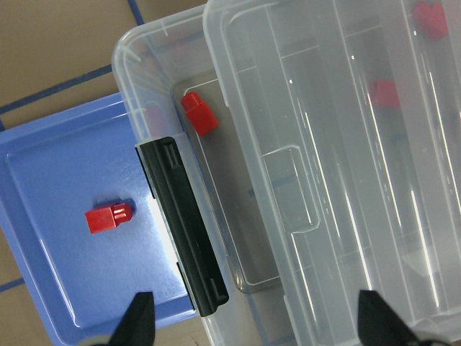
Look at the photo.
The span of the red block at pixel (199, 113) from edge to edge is 3.0 centimeters.
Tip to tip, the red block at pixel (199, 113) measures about 5.8 centimeters.
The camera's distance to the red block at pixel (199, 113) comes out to 44.2 centimeters.
